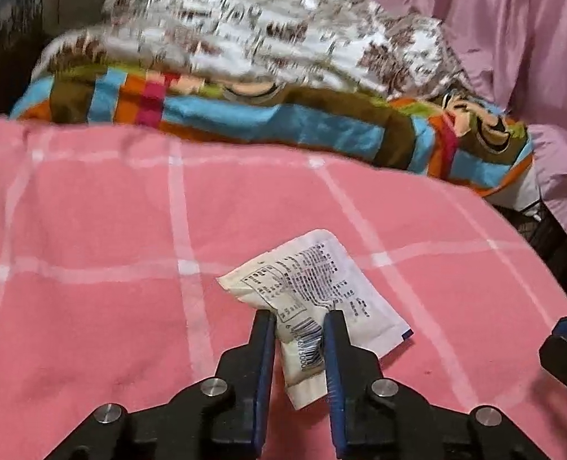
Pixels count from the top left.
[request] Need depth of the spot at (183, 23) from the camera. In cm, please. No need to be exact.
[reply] 80 cm
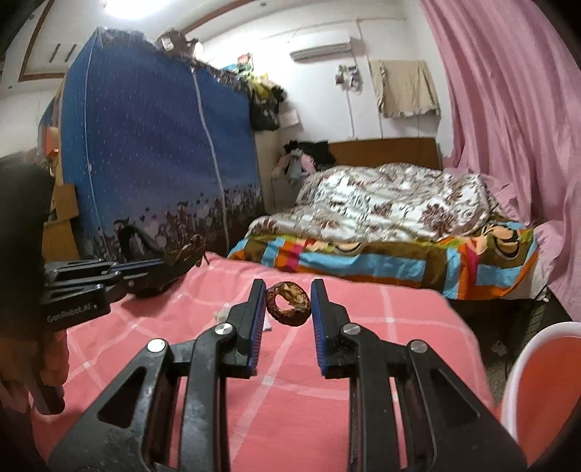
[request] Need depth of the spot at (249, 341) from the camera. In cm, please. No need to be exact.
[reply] 8 cm
